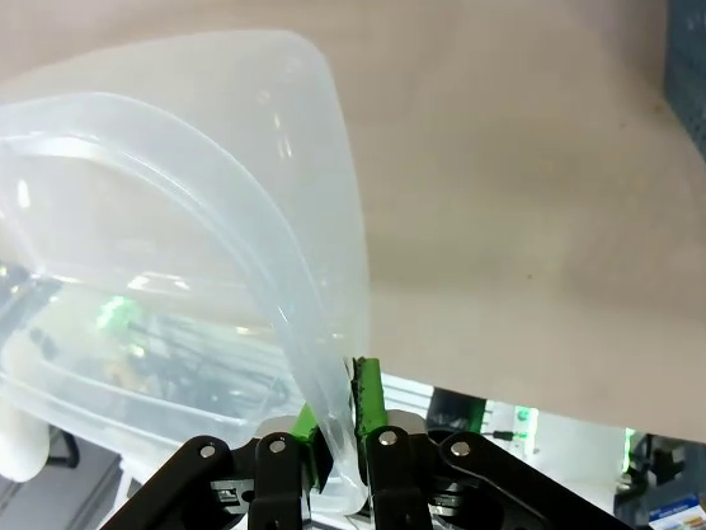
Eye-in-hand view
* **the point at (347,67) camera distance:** 27.3 cm
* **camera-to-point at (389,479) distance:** 9.5 cm
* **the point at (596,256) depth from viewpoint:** 29.1 cm
